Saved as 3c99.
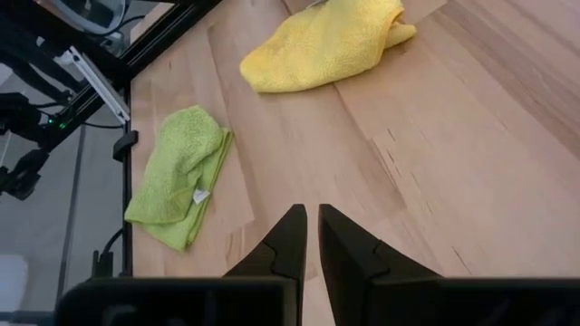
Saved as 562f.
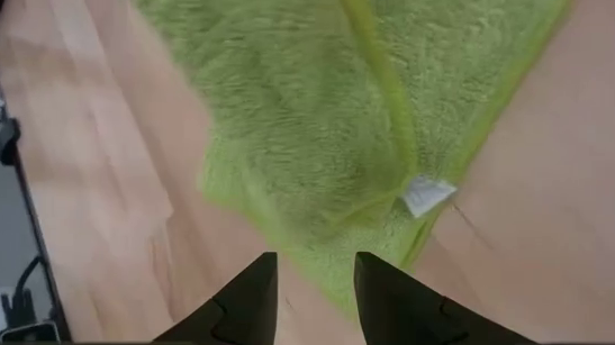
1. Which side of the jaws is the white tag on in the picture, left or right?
right
